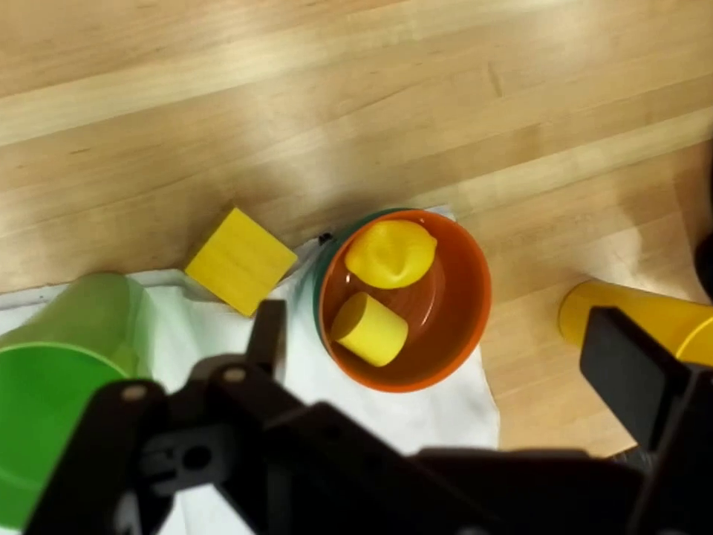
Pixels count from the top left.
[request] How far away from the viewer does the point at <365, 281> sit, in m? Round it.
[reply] 0.36 m
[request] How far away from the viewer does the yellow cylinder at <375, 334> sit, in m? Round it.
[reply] 0.36 m
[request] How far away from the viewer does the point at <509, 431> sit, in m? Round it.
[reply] 0.48 m
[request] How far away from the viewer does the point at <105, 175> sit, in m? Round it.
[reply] 0.36 m
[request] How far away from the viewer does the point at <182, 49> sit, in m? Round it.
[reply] 0.35 m
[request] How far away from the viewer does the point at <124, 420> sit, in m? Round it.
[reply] 0.10 m
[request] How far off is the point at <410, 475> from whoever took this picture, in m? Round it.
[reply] 0.08 m
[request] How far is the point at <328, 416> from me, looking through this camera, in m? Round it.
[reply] 0.09 m
